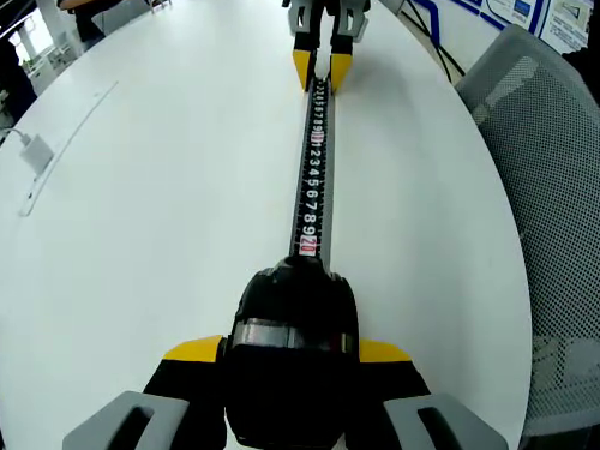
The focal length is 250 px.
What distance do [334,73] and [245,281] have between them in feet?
0.749

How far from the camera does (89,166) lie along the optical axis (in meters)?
0.227

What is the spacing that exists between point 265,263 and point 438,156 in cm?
19.6

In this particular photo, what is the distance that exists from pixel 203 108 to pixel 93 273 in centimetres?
21.2

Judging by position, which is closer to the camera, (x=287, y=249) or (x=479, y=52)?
(x=287, y=249)

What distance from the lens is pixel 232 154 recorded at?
0.225 meters

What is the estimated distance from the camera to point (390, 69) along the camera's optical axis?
0.297 meters

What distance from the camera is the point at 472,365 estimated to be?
0.458 feet

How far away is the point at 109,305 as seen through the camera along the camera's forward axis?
0.151 meters

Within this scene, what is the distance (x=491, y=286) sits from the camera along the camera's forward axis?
0.165 meters

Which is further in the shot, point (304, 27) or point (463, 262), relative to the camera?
point (304, 27)

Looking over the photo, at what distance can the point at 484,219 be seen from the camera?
191 mm

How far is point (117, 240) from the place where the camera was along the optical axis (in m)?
0.178

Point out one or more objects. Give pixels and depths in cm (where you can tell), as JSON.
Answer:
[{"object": "dark blade", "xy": [312, 166], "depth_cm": 20.9}, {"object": "mesh chair", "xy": [574, 232]}, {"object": "black tape measure case", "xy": [292, 346]}]

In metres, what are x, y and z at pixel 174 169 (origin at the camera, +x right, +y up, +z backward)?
(-0.117, 0.052, -0.214)

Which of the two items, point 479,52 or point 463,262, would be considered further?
point 479,52

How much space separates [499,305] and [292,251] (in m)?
0.182

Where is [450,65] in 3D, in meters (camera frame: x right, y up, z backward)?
(1.508, 1.583, -1.829)
